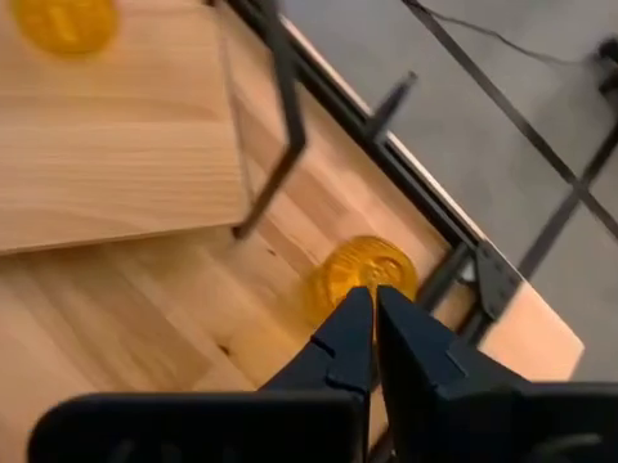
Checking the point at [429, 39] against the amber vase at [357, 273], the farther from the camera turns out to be the point at [429, 39].
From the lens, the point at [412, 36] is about 1676 millimetres away.
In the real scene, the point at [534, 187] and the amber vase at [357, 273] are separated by 1648 millimetres, point to point.
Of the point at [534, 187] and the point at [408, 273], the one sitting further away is the point at [534, 187].
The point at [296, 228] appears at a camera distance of 384 millimetres.
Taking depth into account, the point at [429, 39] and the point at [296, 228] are 1623 millimetres apart.
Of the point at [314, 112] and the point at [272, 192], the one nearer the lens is the point at [272, 192].
